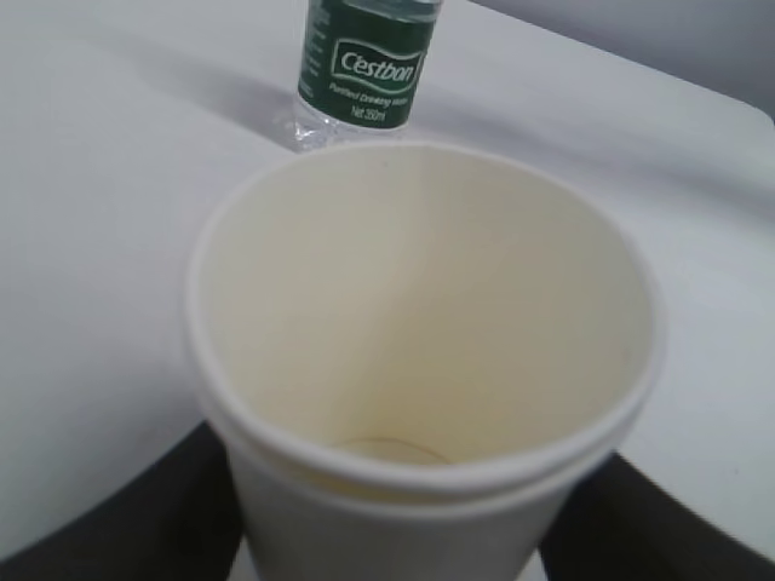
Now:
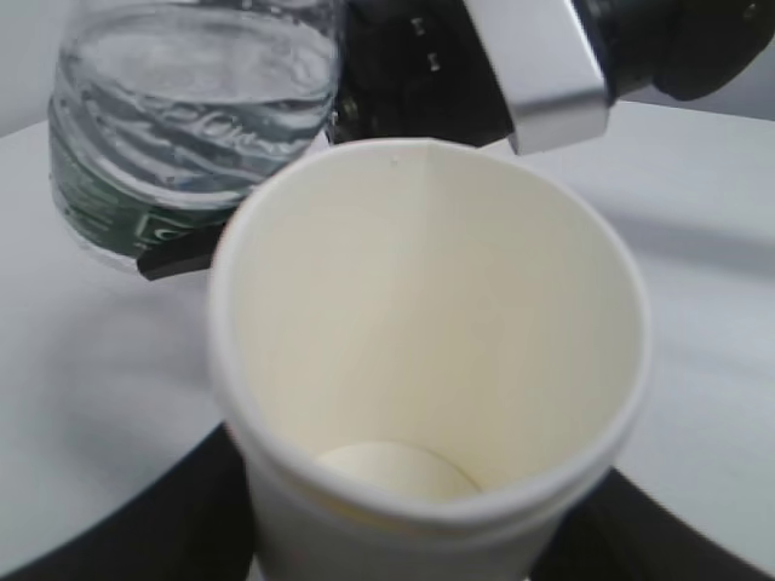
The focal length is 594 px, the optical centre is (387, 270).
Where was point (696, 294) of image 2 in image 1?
[667, 206]
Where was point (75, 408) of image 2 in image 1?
[159, 174]
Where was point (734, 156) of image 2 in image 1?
[709, 119]
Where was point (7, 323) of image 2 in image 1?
[84, 100]
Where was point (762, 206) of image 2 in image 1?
[726, 158]
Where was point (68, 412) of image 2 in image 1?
[153, 175]
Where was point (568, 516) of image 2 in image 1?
on the gripper
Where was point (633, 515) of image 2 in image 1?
on the gripper
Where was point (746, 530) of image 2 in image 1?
[685, 351]
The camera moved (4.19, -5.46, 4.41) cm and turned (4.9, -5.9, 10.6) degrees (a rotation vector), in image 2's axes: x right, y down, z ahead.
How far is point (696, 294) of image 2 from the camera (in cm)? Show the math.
Match in image 1: (667, 206)
Lens distortion: small
With the camera's turn undone = (667, 206) rotated by (-4.9, 5.9, -10.6) degrees = (729, 196)
Disparity in y = 196 - 294 = -98 px
Pixels from centre = 196 - 270 = -74 px
Depth = (focal length * move down - pixels from centre * move ahead) / disparity = (594 * (-5.46) - (-74) * 4.41) / (-98) = (-3243.24 - (-326.34)) / (-98) = -2916.9 / (-98) = 29.8 cm
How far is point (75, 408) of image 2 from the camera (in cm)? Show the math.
Match in image 1: (159, 174)
Lens distortion: small
With the camera's turn undone = (159, 174) rotated by (-4.9, 5.9, -10.6) degrees = (219, 264)
Disparity in x = 219 - 75 = 144 px
Pixels from centre = 219 - 387 = -168 px
Depth = (focal length * move right - pixels from centre * move ahead) / disparity = (594 * 4.19 - (-168) * 4.41) / 144 = (2488.86 - (-740.88)) / 144 = 3229.74 / 144 = 22.4 cm
